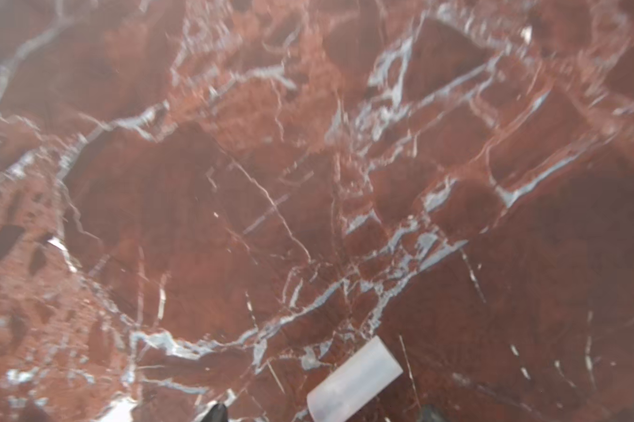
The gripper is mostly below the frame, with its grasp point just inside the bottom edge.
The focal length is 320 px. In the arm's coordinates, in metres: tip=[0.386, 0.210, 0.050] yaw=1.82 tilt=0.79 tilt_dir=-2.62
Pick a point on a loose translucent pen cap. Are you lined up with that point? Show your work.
Loose translucent pen cap: pixel (353, 382)
Going straight down, the gripper lands at: (341, 402)
Offset right in the picture ≈ 0.005 m
Offset up in the picture ≈ 0.007 m
Picture right, in the arm's axes = (cos(yaw), sin(yaw)) = (cos(1.82), sin(1.82)) = (-0.247, 0.969)
Picture up, in the arm's axes = (-sin(yaw), cos(yaw)) = (-0.969, -0.247)
Move = offset right · picture right + offset up · picture up = 0.005 · (-0.247, 0.969) + 0.007 · (-0.969, -0.247) = (-0.008, 0.003) m
Goal = tip + move = (0.386, 0.210) + (-0.008, 0.003) = (0.378, 0.213) m
Length of the move = √((-0.008)² + 0.003²) = 0.009 m
Lined up (within 0.02 m)? 0.009 < 0.02, so yes
